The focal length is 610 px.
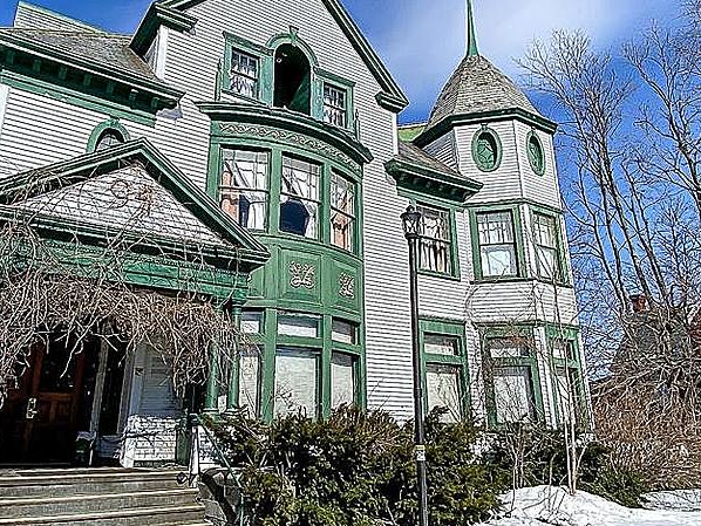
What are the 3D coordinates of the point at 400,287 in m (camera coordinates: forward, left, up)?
(15.55, -1.25, -0.61)

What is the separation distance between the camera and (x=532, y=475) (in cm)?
1388

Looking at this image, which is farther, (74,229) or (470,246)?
(470,246)

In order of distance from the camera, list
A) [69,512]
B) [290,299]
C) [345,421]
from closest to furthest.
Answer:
[69,512] < [345,421] < [290,299]

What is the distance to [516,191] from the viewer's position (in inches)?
715

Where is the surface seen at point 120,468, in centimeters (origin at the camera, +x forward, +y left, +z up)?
(948, 361, -320)

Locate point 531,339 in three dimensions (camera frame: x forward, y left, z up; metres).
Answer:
(16.48, -4.81, -2.01)

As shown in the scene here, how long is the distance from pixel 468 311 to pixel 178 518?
35.2ft

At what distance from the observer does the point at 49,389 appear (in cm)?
1132

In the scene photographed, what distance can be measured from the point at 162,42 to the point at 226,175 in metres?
3.33

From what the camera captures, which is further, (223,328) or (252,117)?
(252,117)

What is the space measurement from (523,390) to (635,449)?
3052 mm

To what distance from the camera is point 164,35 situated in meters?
13.2

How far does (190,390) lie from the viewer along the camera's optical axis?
9762mm

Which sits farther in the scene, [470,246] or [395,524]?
[470,246]

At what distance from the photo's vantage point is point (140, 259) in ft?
30.3

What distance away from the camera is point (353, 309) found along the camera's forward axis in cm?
1377

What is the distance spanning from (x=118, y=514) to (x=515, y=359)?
1149 cm

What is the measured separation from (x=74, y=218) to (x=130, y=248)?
94cm

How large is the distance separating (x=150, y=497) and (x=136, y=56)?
10140 mm

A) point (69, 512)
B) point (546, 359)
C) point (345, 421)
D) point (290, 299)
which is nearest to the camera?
point (69, 512)

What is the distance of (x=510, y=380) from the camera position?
54.5 feet

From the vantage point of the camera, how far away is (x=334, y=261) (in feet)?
44.0
